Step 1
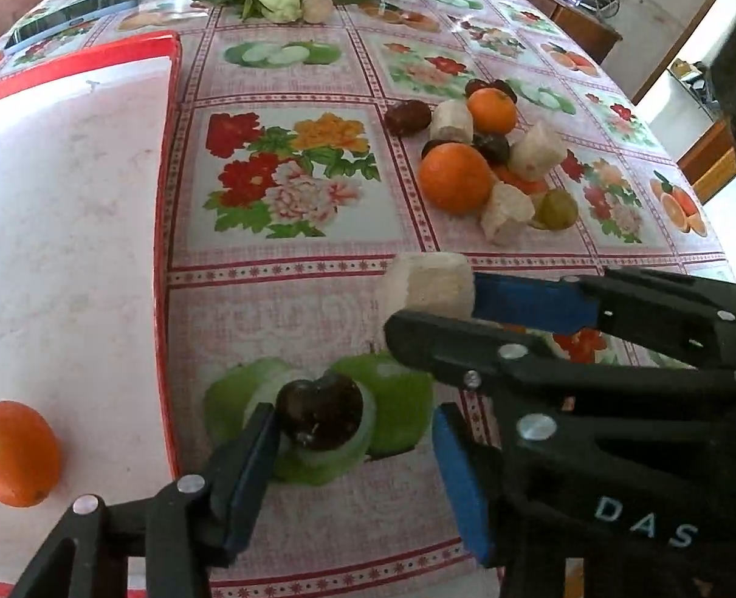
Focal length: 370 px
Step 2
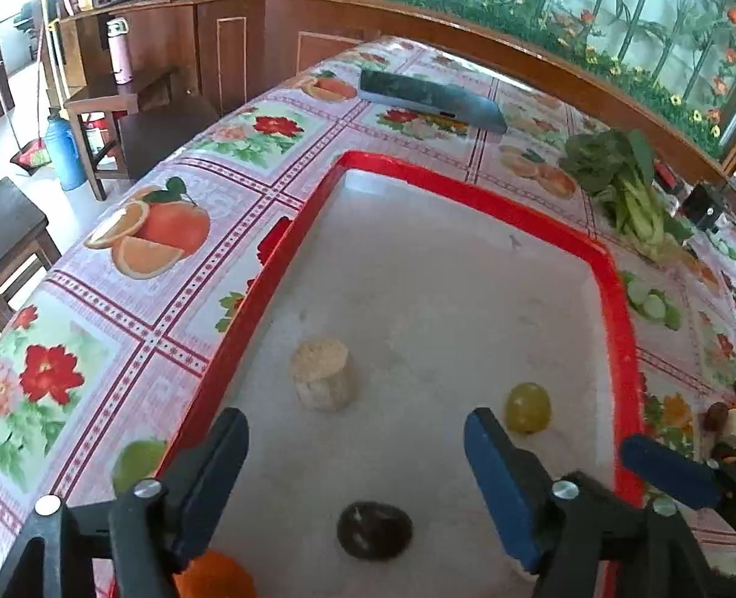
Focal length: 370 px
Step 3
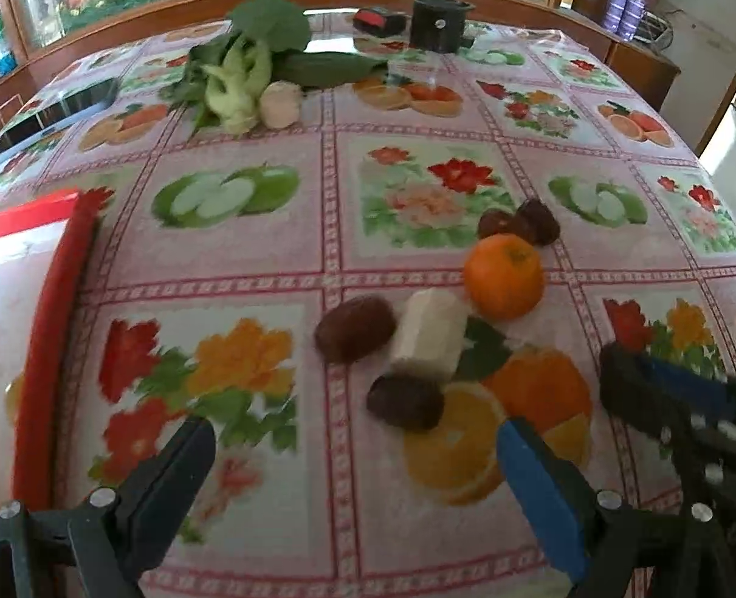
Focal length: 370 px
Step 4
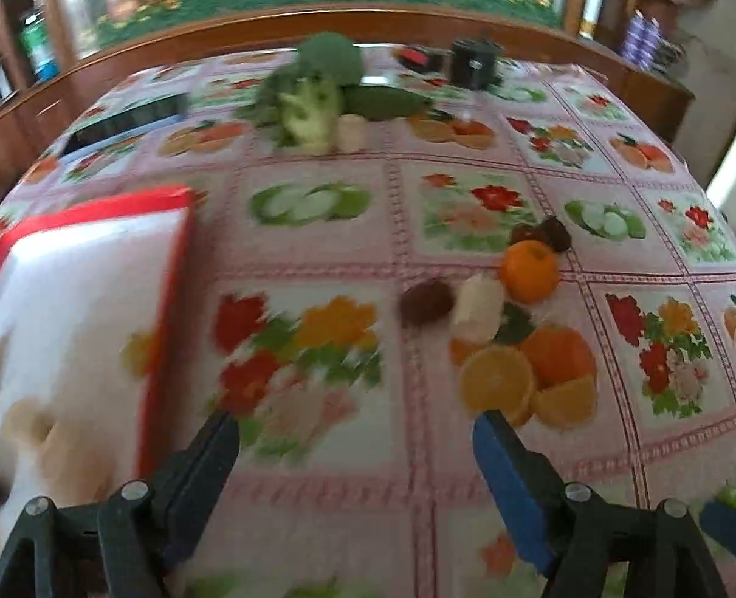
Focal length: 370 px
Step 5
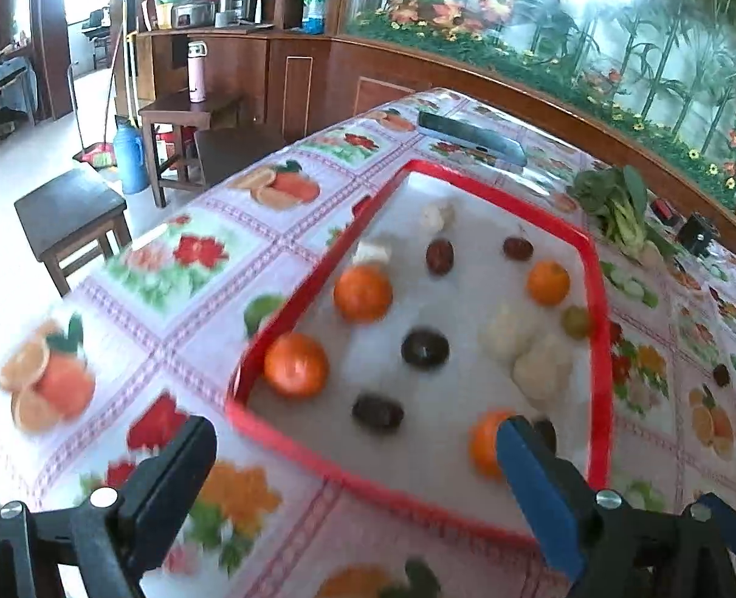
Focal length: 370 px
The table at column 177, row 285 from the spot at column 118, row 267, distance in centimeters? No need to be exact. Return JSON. {"estimate_cm": 5}
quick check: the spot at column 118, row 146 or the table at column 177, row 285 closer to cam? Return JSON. {"estimate": "table at column 177, row 285"}
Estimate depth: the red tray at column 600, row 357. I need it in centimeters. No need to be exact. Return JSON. {"estimate_cm": 22}
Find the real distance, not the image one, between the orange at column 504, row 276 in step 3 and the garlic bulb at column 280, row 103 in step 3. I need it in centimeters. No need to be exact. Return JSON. {"estimate_cm": 17}
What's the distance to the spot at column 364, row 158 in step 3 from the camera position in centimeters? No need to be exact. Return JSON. {"estimate_cm": 21}
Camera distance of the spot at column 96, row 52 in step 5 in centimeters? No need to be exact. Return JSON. {"estimate_cm": 268}
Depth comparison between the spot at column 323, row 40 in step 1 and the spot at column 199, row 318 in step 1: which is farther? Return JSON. {"estimate": "spot at column 323, row 40 in step 1"}
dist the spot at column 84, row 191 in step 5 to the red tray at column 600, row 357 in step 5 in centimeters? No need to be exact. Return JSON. {"estimate_cm": 105}
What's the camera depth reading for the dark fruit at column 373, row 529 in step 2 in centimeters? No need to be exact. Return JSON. {"estimate_cm": 11}
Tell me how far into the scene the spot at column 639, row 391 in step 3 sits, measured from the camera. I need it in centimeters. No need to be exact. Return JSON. {"estimate_cm": 11}
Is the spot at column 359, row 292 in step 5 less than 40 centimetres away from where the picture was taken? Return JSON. {"estimate": true}
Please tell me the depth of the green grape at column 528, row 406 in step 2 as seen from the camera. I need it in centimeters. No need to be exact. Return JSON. {"estimate_cm": 16}
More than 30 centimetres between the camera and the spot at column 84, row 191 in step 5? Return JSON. {"estimate": true}
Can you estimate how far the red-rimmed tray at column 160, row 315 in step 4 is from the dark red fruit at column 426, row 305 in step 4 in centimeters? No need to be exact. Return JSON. {"estimate_cm": 13}
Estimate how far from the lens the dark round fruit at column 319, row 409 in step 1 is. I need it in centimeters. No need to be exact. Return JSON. {"estimate_cm": 11}
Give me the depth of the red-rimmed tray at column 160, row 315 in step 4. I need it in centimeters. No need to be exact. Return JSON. {"estimate_cm": 16}
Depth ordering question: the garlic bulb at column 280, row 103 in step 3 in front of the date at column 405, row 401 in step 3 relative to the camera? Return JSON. {"estimate": false}
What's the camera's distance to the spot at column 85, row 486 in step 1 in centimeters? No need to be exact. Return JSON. {"estimate_cm": 9}
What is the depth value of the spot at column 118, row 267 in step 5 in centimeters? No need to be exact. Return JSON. {"estimate_cm": 22}
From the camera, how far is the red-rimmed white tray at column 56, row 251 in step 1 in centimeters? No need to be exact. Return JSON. {"estimate_cm": 12}
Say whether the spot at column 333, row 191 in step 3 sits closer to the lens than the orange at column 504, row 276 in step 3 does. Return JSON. {"estimate": false}
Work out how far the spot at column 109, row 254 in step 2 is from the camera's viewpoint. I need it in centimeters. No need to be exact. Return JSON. {"estimate_cm": 17}
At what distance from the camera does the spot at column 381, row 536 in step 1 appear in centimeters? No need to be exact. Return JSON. {"estimate_cm": 11}
